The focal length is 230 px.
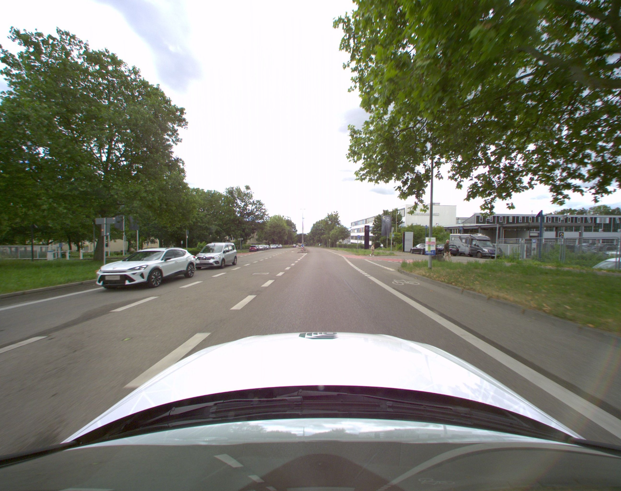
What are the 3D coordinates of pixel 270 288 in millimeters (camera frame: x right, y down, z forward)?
(-1509, 1508, 7982)

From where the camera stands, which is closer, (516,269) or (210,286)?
(210,286)

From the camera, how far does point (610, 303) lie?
4.50 meters

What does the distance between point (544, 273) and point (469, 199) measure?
384 centimetres

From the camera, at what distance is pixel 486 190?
10098mm

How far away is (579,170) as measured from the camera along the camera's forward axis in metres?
8.31

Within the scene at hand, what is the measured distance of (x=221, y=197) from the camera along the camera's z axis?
195 feet

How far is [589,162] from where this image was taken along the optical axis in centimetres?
830

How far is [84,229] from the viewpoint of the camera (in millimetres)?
39955

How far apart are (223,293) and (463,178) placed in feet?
33.5

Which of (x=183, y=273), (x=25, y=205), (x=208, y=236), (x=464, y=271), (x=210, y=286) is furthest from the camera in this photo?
(x=208, y=236)

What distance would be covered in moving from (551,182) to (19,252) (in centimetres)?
5266

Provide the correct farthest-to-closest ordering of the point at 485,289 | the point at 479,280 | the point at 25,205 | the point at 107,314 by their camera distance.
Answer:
the point at 25,205, the point at 479,280, the point at 485,289, the point at 107,314

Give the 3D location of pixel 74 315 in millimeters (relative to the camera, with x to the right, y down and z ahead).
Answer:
(-5467, 1601, 5275)

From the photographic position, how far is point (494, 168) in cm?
593

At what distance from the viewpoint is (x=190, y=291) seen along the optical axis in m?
7.84

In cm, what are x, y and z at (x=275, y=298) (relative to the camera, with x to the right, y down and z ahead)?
(-110, 151, 654)

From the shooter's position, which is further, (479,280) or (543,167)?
(543,167)

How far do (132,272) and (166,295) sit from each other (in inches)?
84.7

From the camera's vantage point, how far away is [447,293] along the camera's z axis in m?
6.98

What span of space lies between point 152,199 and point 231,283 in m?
13.0

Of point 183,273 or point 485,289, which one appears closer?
point 485,289

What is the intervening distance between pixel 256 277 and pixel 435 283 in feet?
25.1
